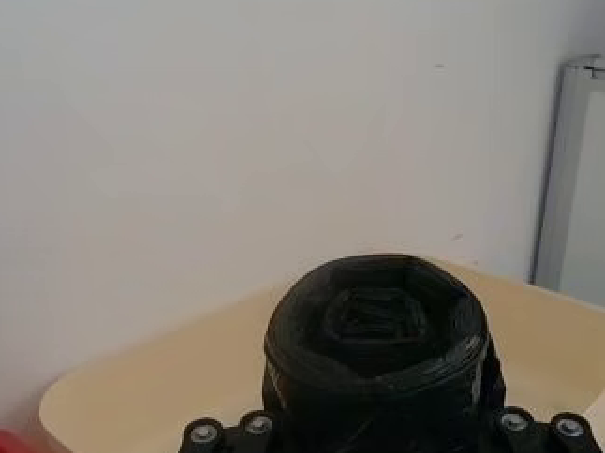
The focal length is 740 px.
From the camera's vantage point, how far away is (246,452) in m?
0.15

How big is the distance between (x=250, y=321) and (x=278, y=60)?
0.20m

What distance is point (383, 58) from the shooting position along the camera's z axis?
1.940ft

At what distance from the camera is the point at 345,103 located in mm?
573

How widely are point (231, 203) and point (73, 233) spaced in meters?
0.12

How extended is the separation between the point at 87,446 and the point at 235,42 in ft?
0.86

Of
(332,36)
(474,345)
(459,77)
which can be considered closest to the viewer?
(474,345)

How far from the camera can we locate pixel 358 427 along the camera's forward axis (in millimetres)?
146

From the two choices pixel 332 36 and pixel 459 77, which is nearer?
pixel 332 36

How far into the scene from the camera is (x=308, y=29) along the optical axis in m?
0.52

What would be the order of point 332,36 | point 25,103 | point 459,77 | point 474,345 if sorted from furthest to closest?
point 459,77 → point 332,36 → point 25,103 → point 474,345

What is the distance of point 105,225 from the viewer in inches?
17.99

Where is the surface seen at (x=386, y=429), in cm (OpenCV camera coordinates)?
(1.7, 4.1, 14.6)

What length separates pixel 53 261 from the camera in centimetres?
43.3

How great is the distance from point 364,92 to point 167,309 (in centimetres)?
22.7

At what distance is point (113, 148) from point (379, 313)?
0.32m

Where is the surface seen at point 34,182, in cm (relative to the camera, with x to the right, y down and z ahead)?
(-14.5, -2.3, 41.5)

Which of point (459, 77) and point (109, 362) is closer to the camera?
point (109, 362)

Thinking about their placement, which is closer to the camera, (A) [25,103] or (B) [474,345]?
(B) [474,345]

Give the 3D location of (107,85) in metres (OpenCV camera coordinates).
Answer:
(-0.107, -0.077, 0.427)

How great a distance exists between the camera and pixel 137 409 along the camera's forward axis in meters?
0.48

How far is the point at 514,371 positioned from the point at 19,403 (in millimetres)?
380

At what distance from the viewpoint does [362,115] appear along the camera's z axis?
0.59 metres
